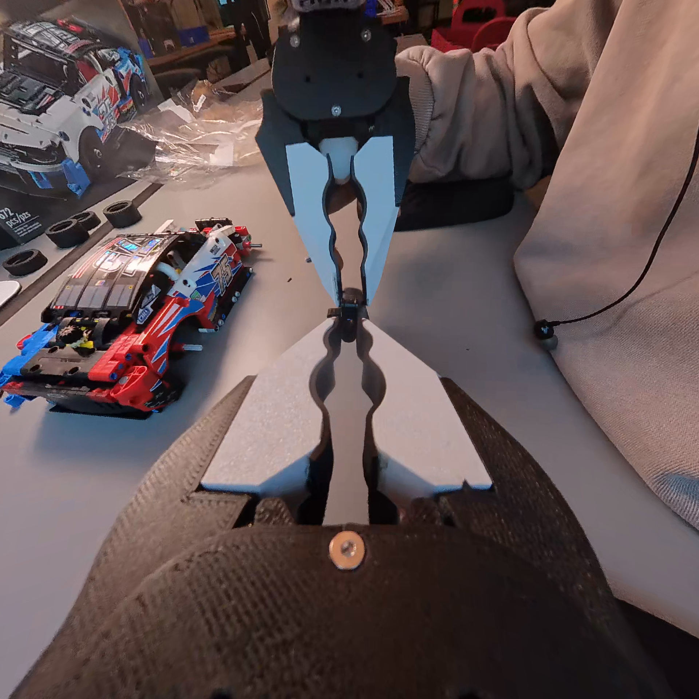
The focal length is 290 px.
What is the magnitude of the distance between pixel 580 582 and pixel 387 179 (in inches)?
7.71

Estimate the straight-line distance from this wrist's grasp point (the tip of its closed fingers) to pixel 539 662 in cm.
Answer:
12.9

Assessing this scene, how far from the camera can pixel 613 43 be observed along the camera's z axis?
190 millimetres

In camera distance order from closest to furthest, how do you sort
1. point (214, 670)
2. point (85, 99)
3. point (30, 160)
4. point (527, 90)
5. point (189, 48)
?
point (214, 670) → point (527, 90) → point (30, 160) → point (85, 99) → point (189, 48)

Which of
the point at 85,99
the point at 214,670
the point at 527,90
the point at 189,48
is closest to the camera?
the point at 214,670

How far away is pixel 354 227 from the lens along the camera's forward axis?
362mm

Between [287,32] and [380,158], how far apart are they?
84 mm

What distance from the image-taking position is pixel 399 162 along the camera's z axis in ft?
0.59

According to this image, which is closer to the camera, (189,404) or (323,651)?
(323,651)

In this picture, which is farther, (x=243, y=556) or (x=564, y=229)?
(x=564, y=229)

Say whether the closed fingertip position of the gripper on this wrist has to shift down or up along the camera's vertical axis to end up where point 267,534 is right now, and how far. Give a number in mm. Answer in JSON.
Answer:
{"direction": "down", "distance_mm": 47}

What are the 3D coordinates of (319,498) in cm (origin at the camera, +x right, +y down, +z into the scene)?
(-1.8, 8.6, 17.0)

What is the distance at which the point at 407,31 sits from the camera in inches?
103.33

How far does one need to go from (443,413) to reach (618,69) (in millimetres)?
267

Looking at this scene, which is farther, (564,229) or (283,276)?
(283,276)

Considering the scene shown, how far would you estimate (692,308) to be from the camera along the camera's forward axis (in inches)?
5.46

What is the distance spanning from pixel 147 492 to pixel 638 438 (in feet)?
0.69

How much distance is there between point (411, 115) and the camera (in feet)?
0.57

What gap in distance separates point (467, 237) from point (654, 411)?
0.23 metres

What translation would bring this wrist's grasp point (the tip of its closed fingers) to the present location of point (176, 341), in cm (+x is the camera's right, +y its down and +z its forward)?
(-14.8, 0.8, 9.7)

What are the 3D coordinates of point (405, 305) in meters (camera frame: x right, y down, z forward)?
(0.050, -0.040, 0.265)

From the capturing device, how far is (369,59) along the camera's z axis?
16.7 centimetres

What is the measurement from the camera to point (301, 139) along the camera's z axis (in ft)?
0.58

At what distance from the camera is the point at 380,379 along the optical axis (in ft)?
0.32

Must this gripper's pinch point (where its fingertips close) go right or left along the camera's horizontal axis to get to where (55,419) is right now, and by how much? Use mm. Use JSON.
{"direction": "left", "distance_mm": 228}

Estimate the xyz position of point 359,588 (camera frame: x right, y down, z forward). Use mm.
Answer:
(2, 37, 46)

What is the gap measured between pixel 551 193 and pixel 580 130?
41 millimetres
